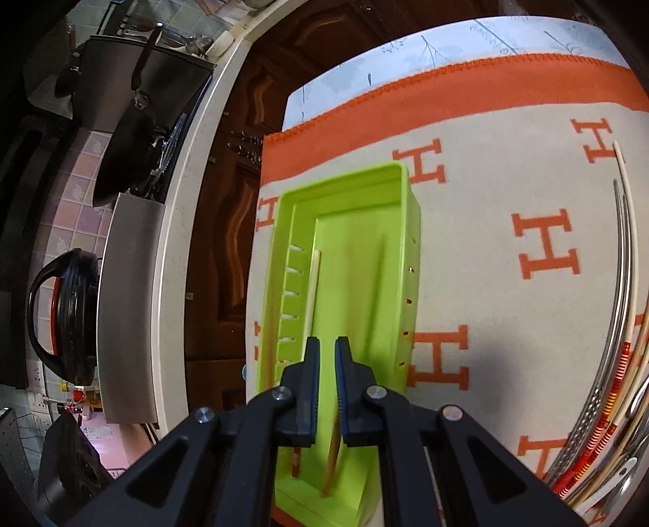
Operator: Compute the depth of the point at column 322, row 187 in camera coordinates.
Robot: 0.19 metres
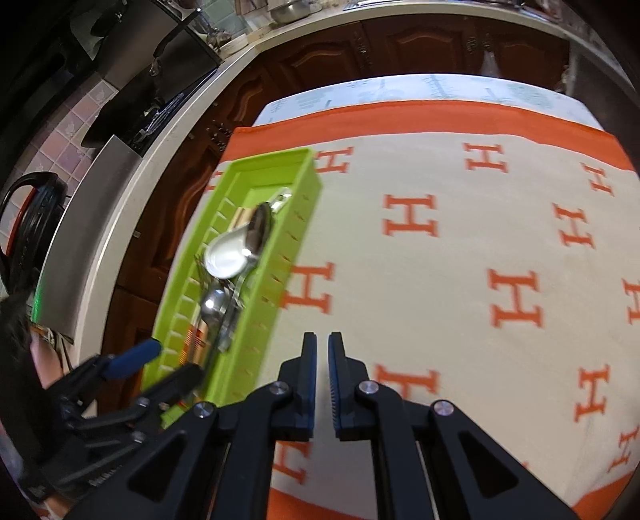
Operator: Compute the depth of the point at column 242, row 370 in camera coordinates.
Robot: 0.17 metres
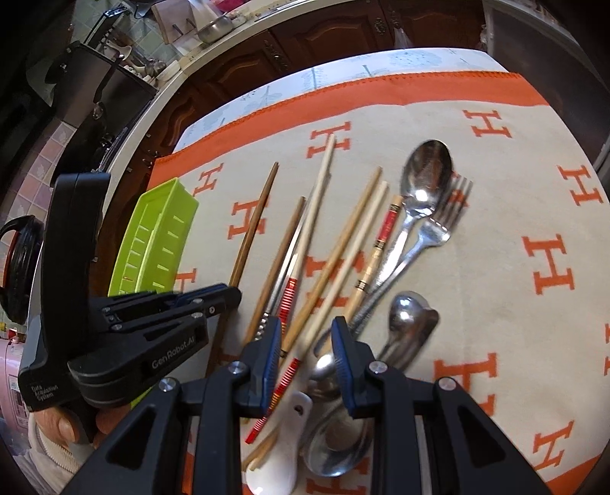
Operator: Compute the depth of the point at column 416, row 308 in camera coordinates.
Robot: 0.13 metres
